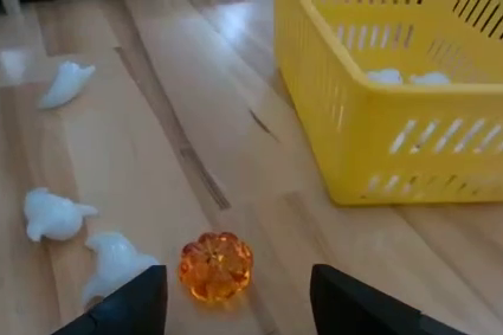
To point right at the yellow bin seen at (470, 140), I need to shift 2.9 inches right and 1.4 inches up.
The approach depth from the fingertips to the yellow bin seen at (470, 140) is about 1.0 inches.
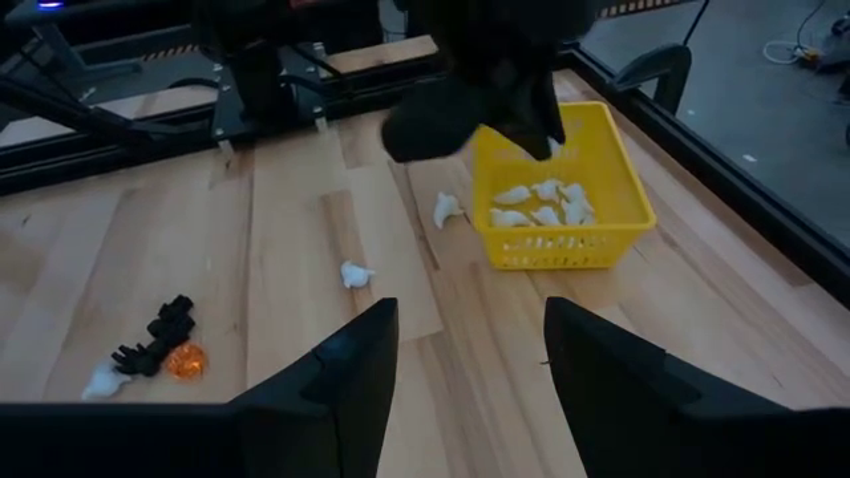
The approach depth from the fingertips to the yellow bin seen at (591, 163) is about 10.8 inches.
